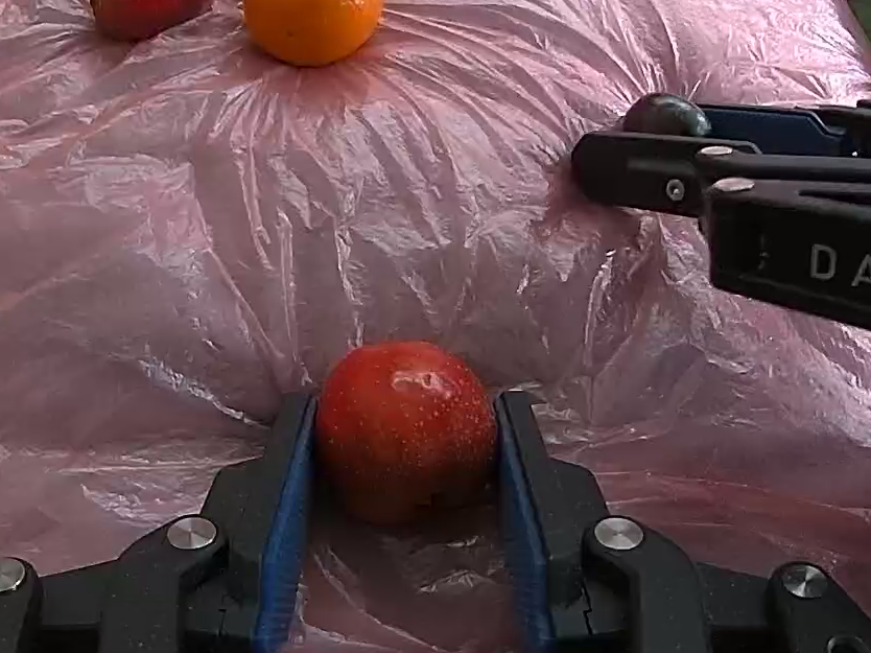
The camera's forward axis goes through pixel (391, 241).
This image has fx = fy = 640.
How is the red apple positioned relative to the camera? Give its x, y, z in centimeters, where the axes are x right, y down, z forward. (0.2, 3.1, 10.1)
